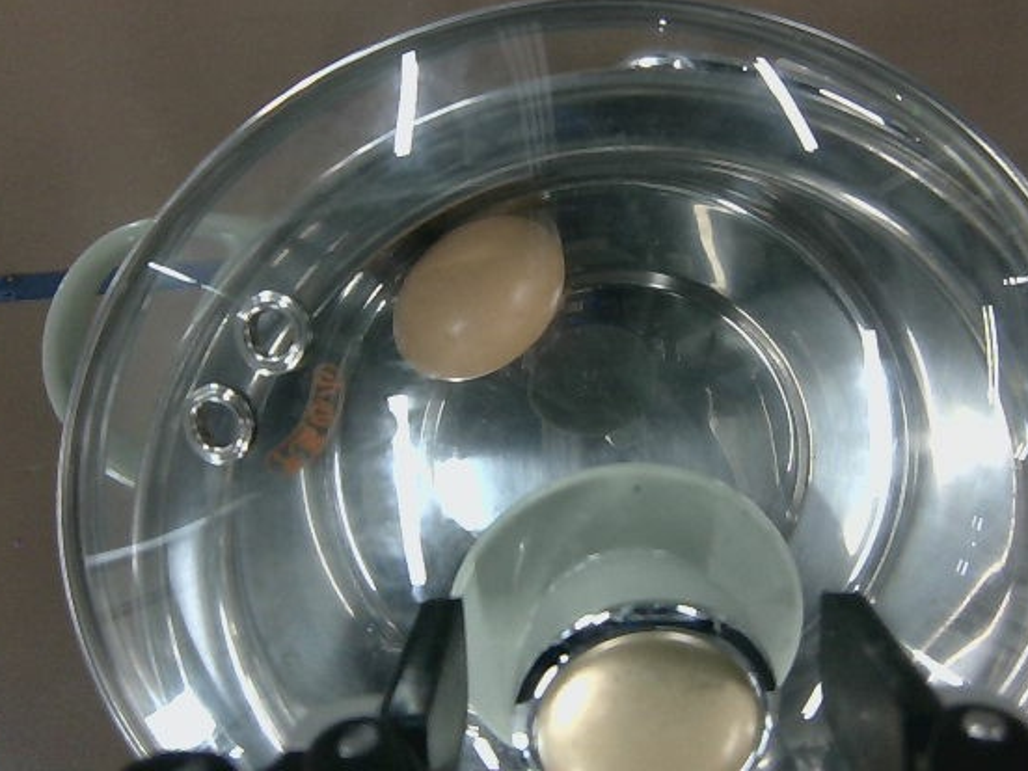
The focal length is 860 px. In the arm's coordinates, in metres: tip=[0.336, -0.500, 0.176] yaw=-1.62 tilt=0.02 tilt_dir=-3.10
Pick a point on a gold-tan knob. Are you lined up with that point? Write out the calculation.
Gold-tan knob: at (650, 719)
Going straight down, the gripper lands at: (641, 641)
Offset right in the image ≈ 0.000 m
Offset up in the image ≈ -0.004 m
Image right, in the arm's axes = (cos(yaw), sin(yaw)) = (cos(-1.62), sin(-1.62)) = (-0.049, -0.999)
Image up, in the arm's axes = (-sin(yaw), cos(yaw)) = (0.999, -0.049)
Move = offset right * image right + offset up * image up = 0.000 * (-0.049, -0.999) + (-0.004) * (0.999, -0.049) = (-0.004, 0.000) m
Target = tip + move = (0.336, -0.500) + (-0.004, 0.000) = (0.332, -0.500) m
Distance to move = sqrt((-0.004)^2 + 0.000^2) = 0.004 m
Lined up (within 0.02 m)? 0.004 < 0.02, so yes
